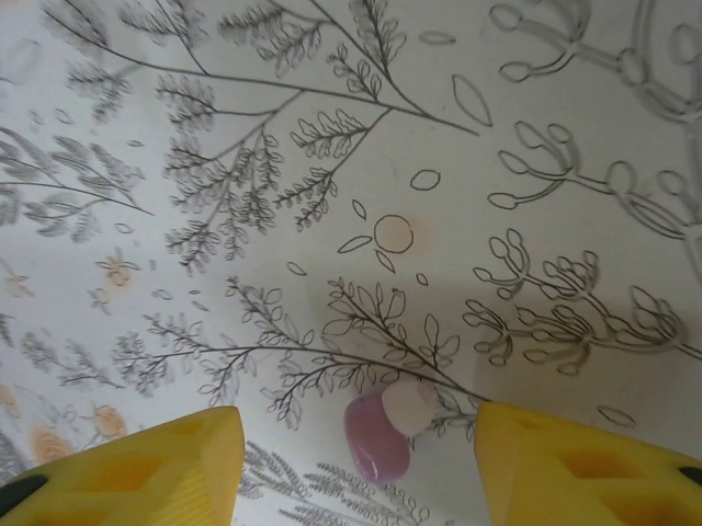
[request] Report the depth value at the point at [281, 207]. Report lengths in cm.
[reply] The depth is 10.4 centimeters.
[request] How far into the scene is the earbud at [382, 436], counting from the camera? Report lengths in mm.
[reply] That's 99 millimeters.
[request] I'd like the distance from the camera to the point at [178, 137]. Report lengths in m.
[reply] It's about 0.111 meters away.
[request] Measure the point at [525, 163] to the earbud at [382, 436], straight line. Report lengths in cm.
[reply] About 6.7 centimeters apart.
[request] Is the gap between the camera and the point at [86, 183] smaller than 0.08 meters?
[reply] no
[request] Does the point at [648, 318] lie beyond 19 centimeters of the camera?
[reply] no
